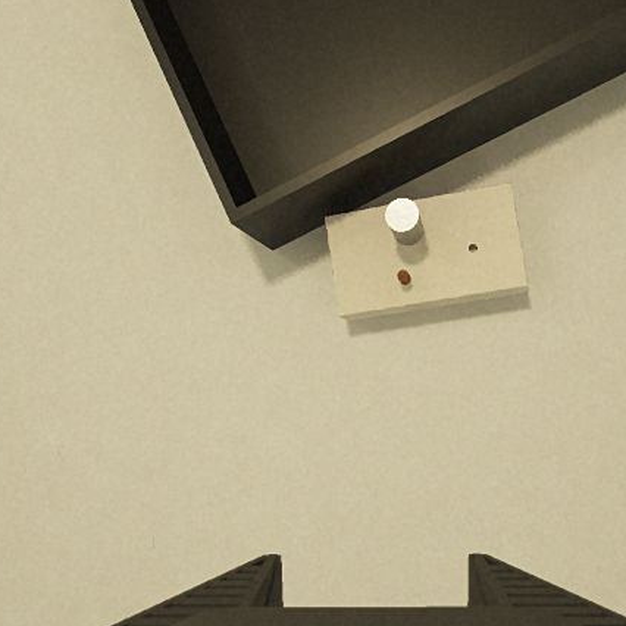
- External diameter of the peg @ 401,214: 1.5 cm
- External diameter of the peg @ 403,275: 0.6 cm
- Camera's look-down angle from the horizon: 76°
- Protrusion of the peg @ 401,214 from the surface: 3.4 cm
